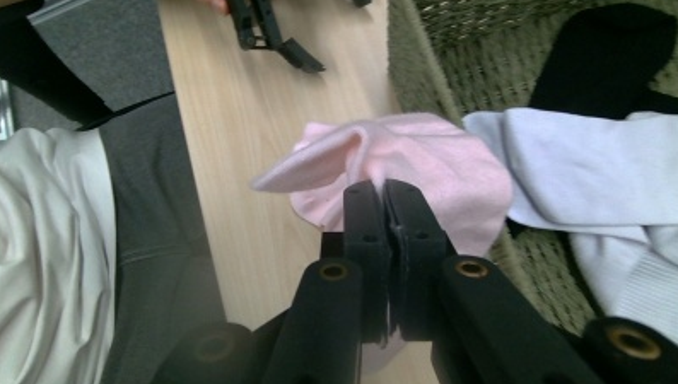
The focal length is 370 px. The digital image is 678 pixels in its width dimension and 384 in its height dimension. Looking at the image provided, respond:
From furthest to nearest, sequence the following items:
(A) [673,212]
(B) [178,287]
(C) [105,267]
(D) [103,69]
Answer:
(D) [103,69] → (B) [178,287] → (C) [105,267] → (A) [673,212]

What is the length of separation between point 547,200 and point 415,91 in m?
0.119

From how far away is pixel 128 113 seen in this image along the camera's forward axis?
45.7 cm

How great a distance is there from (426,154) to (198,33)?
0.325 m

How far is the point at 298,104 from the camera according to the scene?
1.103 ft

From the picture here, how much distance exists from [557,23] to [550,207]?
0.168 meters

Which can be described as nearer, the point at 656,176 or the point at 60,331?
the point at 656,176

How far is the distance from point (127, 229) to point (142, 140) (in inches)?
3.98

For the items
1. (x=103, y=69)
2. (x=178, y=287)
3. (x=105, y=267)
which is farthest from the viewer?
(x=103, y=69)

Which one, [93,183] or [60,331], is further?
[93,183]

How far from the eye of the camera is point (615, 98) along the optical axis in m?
0.274

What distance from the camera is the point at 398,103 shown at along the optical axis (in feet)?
1.057

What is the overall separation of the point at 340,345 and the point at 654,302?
0.302 metres

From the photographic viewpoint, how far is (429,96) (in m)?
0.218

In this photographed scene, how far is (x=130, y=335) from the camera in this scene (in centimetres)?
38.6

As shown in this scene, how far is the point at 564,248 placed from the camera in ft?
0.900

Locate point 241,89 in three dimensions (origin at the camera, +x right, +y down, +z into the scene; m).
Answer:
(-0.091, -0.096, 0.348)

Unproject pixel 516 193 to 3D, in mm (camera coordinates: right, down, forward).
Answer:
(129, 1, 266)

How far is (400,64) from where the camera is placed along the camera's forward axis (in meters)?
0.271

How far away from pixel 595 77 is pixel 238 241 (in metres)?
0.316

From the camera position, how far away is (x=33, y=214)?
0.356m

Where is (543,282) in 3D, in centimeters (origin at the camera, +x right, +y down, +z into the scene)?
(15.3, 6.7, 27.3)

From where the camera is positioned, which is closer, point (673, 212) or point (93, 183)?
point (673, 212)
